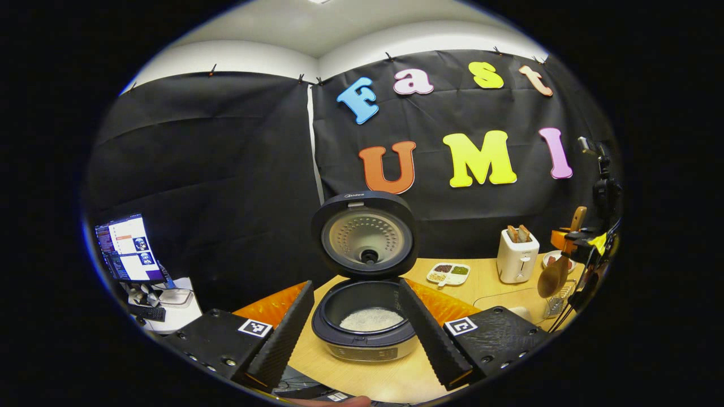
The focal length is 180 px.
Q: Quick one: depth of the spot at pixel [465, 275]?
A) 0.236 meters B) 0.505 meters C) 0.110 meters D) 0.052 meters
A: B)
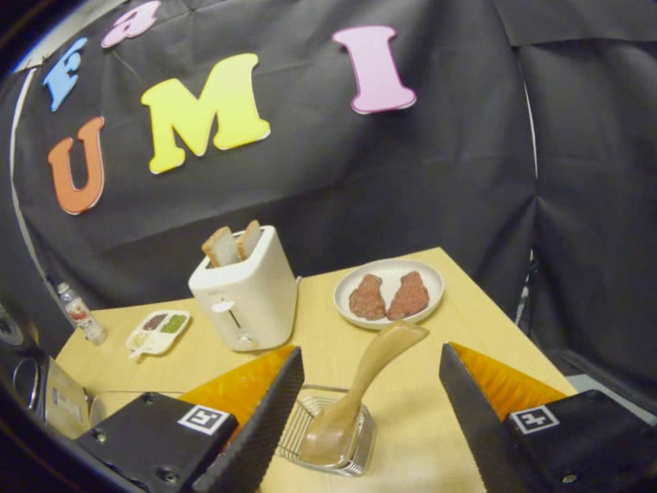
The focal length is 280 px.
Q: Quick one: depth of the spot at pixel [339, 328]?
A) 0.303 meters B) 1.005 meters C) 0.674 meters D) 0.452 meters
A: D)
